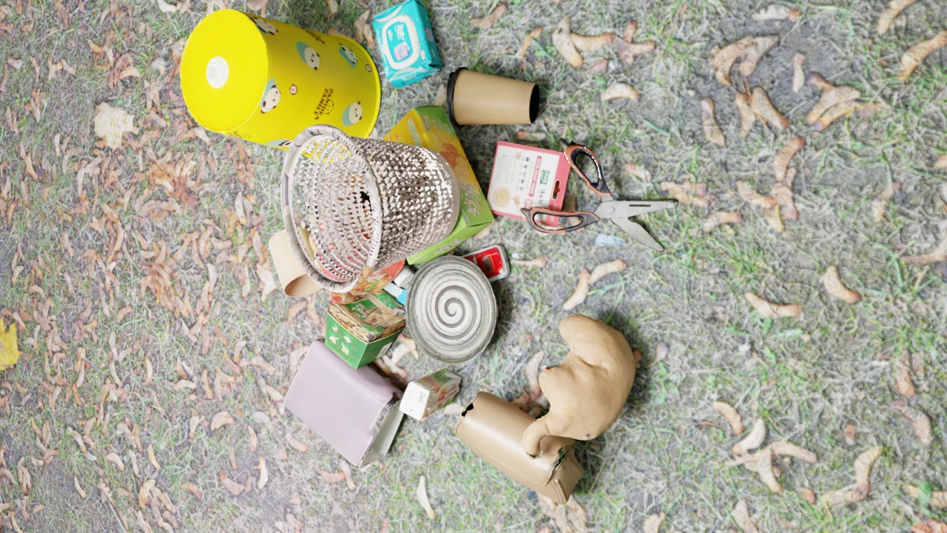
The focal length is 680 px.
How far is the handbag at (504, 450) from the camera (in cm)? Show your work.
Edge pixels: (462, 411), (578, 481)
True span: about 20.5 cm
Apparent span = sqrt((578 - 462)^2 + (481 - 411)^2) = 135 px
Distance = focal length * true span / apparent span = 680 * 20.5 / 135 = 103.3 cm
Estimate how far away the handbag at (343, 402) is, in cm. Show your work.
Edge pixels: (293, 378), (395, 434)
True span: about 20.5 cm
Apparent span = sqrt((395 - 293)^2 + (434 - 378)^2) = 116 px
Distance = focal length * true span / apparent span = 680 * 20.5 / 116 = 120.2 cm
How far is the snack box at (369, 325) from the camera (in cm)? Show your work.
Edge pixels: (325, 324), (405, 324)
True span: about 13.8 cm
Apparent span = 405 - 325 = 80 px
Distance = focal length * true span / apparent span = 680 * 13.8 / 80 = 117.3 cm
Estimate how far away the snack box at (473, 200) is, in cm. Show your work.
Edge pixels: (400, 120), (455, 249)
True span: about 22.6 cm
Apparent span = sqrt((455 - 400)^2 + (249 - 120)^2) = 140 px
Distance = focal length * true span / apparent span = 680 * 22.6 / 140 = 109.8 cm
